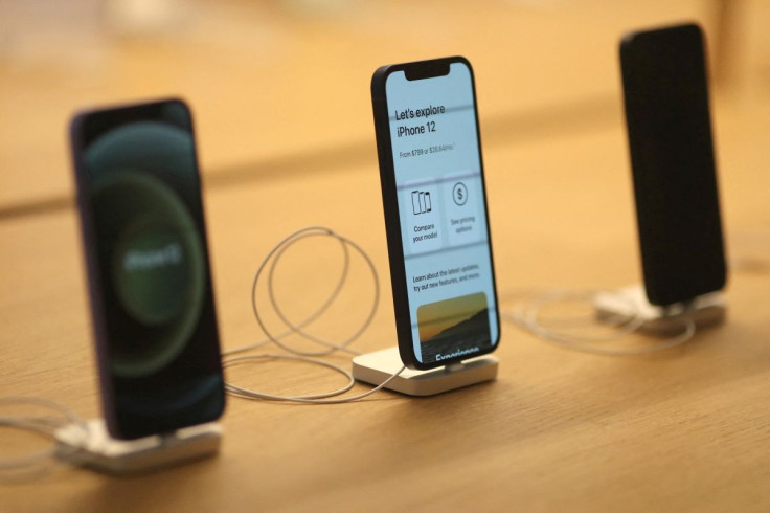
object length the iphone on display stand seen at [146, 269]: 14 centimeters
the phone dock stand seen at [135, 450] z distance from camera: 73 centimeters
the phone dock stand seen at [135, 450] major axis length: 7 centimeters
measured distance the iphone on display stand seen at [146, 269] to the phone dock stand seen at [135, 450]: 8 centimeters
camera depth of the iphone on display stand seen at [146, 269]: 71 centimeters
